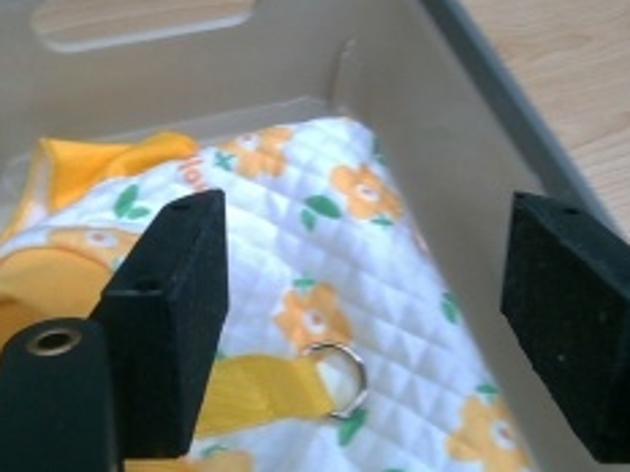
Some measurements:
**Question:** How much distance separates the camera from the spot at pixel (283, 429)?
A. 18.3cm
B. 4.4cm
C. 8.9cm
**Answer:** A

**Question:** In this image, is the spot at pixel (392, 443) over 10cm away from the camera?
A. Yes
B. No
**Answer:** A

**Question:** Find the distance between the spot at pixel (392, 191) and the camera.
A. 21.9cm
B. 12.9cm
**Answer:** A

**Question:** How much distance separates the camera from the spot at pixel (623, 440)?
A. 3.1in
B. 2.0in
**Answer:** A

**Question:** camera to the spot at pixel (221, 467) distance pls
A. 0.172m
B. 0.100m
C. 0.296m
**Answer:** A

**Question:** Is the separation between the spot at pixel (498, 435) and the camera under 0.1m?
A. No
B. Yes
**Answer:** A

